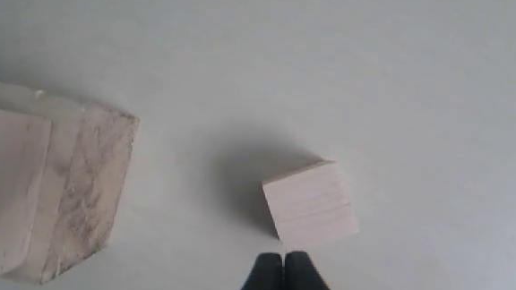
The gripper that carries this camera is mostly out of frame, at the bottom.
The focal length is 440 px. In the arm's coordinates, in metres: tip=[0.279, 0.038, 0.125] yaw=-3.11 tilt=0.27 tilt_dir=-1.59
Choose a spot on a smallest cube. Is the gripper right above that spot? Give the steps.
Smallest cube: at (308, 202)
Spot straight below the gripper: (272, 212)
Gap right in the image ≈ 0.018 m
Gap up in the image ≈ 0.005 m
Image right, in the arm's axes = (cos(yaw), sin(yaw)) = (cos(-3.11), sin(-3.11)) = (-1.000, -0.032)
Image up, in the arm's axes = (-sin(yaw), cos(yaw)) = (0.032, -1.000)
Move = gap right × image right + gap up × image up = 0.018 × (-1.000, -0.032) + 0.005 × (0.032, -1.000) = (-0.018, -0.006) m
New position = tip + move = (0.279, 0.038) + (-0.018, -0.006) = (0.261, 0.032) m
Distance to move = √((-0.018)² + (-0.006)²) = 0.019 m
Lined up (within 0.02 m)? 0.019 < 0.02, so yes
